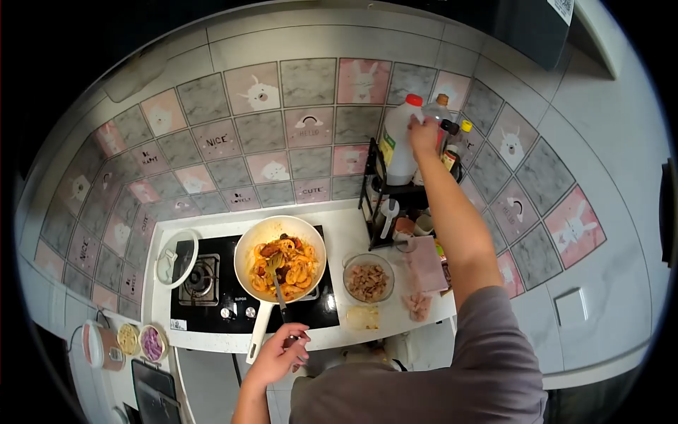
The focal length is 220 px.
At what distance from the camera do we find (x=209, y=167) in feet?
2.093

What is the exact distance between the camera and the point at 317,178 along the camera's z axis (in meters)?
0.807

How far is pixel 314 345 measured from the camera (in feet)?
2.085

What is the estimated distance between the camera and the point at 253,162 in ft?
2.213

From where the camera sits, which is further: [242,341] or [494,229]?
[242,341]

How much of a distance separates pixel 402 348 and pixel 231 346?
0.928m

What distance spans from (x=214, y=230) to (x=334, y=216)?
1.819 ft

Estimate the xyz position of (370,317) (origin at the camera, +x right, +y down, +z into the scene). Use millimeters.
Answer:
(90, 379, 716)

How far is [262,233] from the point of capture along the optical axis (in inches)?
29.27

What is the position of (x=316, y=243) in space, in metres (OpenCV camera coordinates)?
(-0.105, 0.108, 0.759)

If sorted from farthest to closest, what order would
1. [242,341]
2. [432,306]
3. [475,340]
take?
[432,306], [242,341], [475,340]

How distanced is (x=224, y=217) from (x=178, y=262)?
32.2 centimetres

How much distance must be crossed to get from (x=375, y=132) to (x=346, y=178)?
0.767 ft

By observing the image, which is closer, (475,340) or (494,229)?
(475,340)

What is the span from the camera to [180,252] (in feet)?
2.513

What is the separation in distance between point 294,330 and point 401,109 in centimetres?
58.5

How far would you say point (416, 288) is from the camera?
794 millimetres

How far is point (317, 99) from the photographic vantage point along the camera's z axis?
0.537 metres

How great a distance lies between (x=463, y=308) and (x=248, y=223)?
0.855 m

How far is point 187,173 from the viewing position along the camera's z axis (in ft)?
2.075

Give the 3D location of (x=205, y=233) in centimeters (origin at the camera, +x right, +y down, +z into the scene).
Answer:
(-64.4, 9.7, 84.1)

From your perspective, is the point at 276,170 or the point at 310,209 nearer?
the point at 276,170

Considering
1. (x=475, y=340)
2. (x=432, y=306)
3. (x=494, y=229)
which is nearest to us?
(x=475, y=340)
